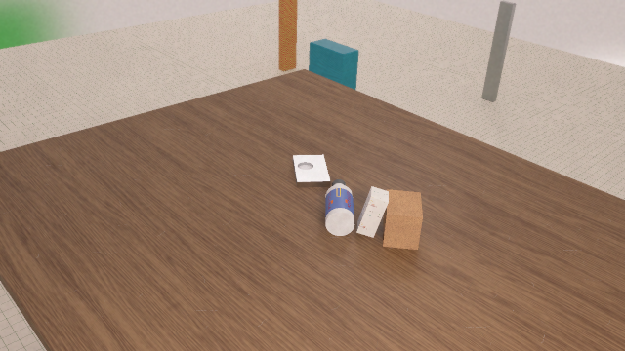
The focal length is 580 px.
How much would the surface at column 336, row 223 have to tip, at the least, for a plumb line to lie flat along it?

0°

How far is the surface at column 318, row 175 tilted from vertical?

90°

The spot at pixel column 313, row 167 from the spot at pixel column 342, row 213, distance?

0.26 m

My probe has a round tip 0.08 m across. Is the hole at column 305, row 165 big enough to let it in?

no

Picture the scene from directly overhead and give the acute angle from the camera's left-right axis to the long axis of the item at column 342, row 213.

89°

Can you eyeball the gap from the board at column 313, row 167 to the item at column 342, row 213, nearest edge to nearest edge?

0.04 m

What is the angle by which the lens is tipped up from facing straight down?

60°

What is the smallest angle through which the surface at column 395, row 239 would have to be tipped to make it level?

90°

